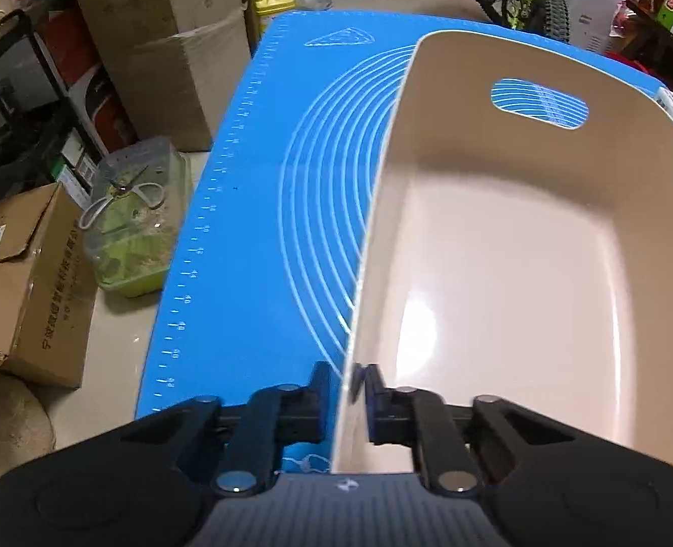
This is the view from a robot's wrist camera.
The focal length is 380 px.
**What's the camera depth reading for the beige plastic bin near <449, 104> (mm)?**
251

**Which of the blue mat near <257, 205> or the surface at <427, 450> is the shorter distance from the camera?**
surface at <427, 450>

**Estimate how far from the lens the surface at <454, 82> is. [mm]**
236

**Measure the straight-line distance from the beige plastic bin near <449, 104> to the blue mat near <257, 205>. [mm]**
166

**Less than 560 mm between the lens and the surface at <485, 122>?**
Yes

**Camera distance of the surface at <205, 373> (mm)?**
226

**From this vantage point, how far off is the surface at <307, 134> (mm)?**
326

**I'd like to know which is nearer the camera: the surface at <192, 68> or the surface at <384, 8>.**
surface at <192, 68>

